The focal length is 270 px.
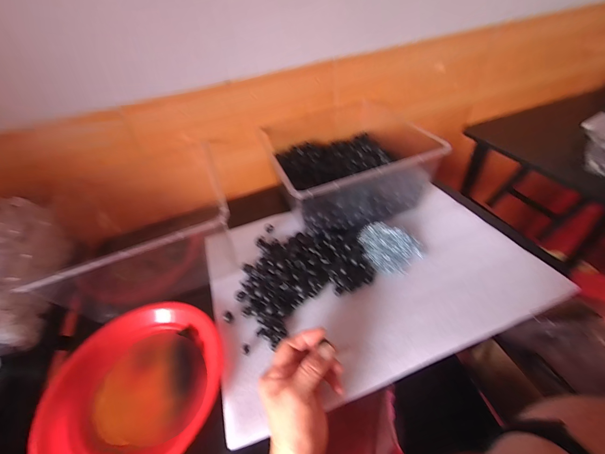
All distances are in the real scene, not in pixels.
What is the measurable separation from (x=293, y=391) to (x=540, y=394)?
0.463 m

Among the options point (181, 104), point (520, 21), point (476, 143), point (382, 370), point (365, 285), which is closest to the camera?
point (382, 370)

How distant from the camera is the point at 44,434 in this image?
13.06 inches

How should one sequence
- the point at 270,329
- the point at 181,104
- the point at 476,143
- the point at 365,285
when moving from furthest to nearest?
the point at 476,143
the point at 181,104
the point at 365,285
the point at 270,329

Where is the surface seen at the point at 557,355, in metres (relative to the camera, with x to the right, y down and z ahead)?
(0.481, 0.243, 0.510)

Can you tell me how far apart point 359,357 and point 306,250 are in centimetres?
19.2

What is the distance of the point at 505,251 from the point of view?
0.457 m

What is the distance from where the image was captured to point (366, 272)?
18.12 inches

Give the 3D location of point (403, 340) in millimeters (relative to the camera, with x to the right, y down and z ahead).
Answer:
(142, 159, 381)

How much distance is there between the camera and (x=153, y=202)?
2.077 ft

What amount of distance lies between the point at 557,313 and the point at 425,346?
31.6 cm

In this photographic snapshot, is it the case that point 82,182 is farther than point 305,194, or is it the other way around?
point 82,182

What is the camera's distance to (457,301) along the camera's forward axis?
422mm

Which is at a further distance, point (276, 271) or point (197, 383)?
point (276, 271)

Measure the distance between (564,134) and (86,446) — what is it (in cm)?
146.7

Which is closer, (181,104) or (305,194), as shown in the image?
(305,194)

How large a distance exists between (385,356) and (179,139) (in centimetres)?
55.4

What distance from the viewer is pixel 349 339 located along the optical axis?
1.253 ft

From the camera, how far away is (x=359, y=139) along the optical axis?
674 mm

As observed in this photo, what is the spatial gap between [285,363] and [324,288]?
0.511ft

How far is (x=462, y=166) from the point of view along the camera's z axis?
865 mm

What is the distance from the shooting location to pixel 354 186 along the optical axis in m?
0.579

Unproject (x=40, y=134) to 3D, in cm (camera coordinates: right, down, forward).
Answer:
(-48.7, -17.3, 50.3)
